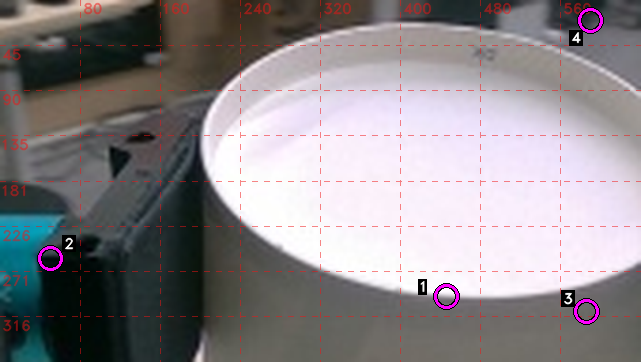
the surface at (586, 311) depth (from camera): 0.3 ft
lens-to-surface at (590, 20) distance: 13.9 ft
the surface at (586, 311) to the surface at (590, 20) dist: 14.6 ft
